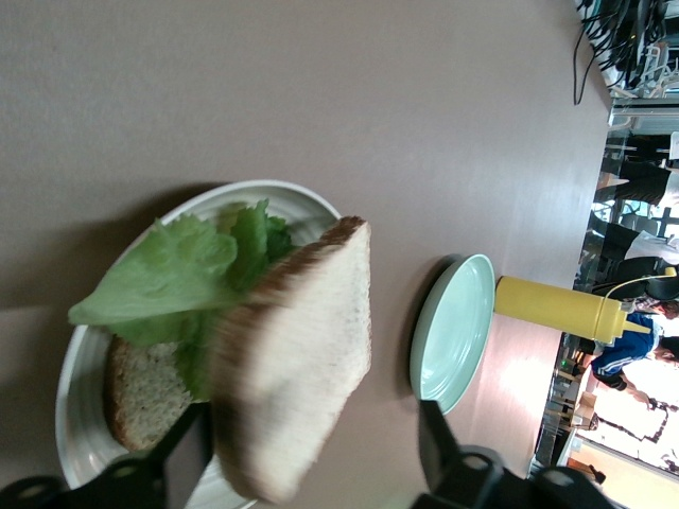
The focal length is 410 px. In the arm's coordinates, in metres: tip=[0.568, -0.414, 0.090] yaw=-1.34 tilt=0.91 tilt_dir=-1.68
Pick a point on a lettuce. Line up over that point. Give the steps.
Lettuce: at (181, 270)
Spot straight below the gripper: (308, 409)
Gap right in the picture ≈ -0.016 m
Gap up in the picture ≈ 0.054 m
Picture right, in the arm's axes = (cos(yaw), sin(yaw)) = (cos(-1.34), sin(-1.34)) = (0.229, -0.973)
Picture up, in the arm's axes = (-sin(yaw), cos(yaw)) = (0.973, 0.229)
Move = gap right · picture right + gap up · picture up = -0.016 · (0.229, -0.973) + 0.054 · (0.973, 0.229) = (0.049, 0.028) m
New position = tip + move = (0.568, -0.414) + (0.049, 0.028) = (0.617, -0.386) m
Distance to move = √(0.049² + 0.028²) = 0.056 m
Lined up to begin with (within 0.02 m)? 0.056 ≥ 0.02, so no
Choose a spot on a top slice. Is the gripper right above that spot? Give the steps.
Top slice: at (297, 355)
Spot straight below the gripper: (308, 409)
Gap right in the picture ≈ -0.001 m
Gap up in the picture ≈ 0.025 m
Picture right, in the arm's axes = (cos(yaw), sin(yaw)) = (cos(-1.34), sin(-1.34)) = (0.229, -0.973)
Picture up, in the arm's axes = (-sin(yaw), cos(yaw)) = (0.973, 0.229)
Move = gap right · picture right + gap up · picture up = -0.001 · (0.229, -0.973) + 0.025 · (0.973, 0.229) = (0.024, 0.007) m
New position = tip + move = (0.568, -0.414) + (0.024, 0.007) = (0.592, -0.407) m
Distance to move = √(0.024² + 0.007²) = 0.025 m
Lined up (within 0.02 m)? 0.025 ≥ 0.02, so no
